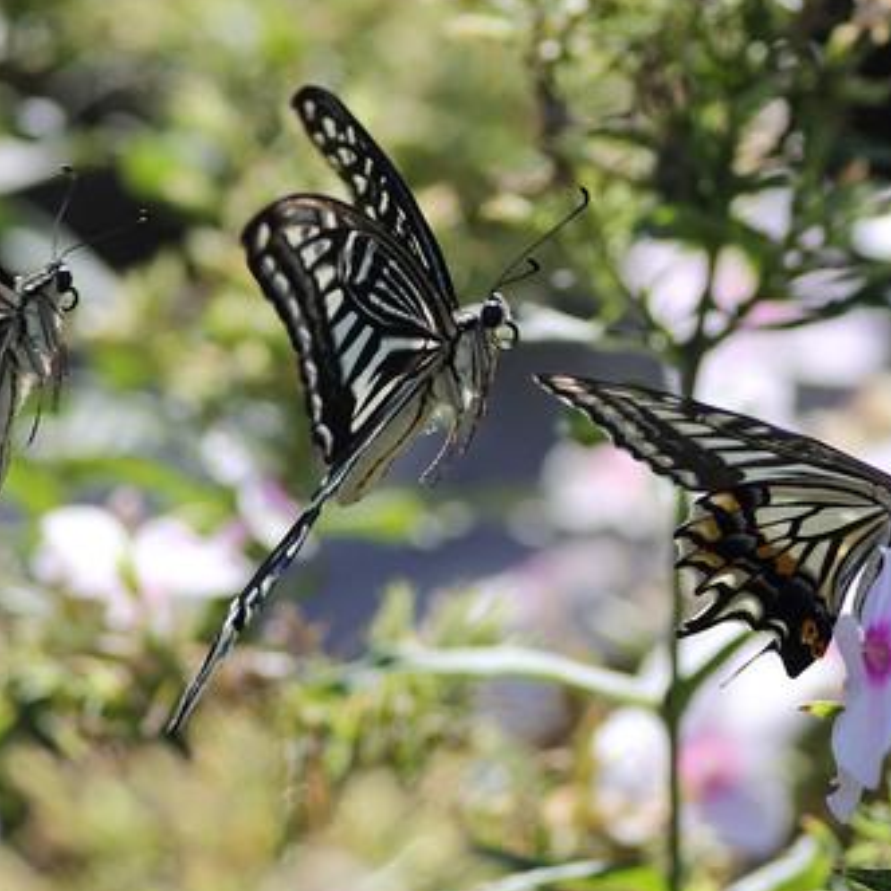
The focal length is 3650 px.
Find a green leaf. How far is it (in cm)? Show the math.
Position in the image: (521, 669)
Edges: (379, 656), (658, 693)
Apparent size = √((658 - 379)² + (693 - 656)²) = 281 px
Physical size ≈ 3.6 cm
Depth = focal length × physical size / apparent size = 3650 × 3.6 / 281 = 46.8 cm
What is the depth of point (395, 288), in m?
0.469
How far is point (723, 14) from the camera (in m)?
0.448
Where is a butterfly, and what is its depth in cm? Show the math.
Position in the image: (360, 339)
Edges: (173, 736), (382, 151)
Apparent size = √((382 - 173)² + (736 - 151)²) = 621 px
Physical size ≈ 8.0 cm
Depth = focal length × physical size / apparent size = 3650 × 8.0 / 621 = 47.0 cm
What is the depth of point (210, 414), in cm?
55.5
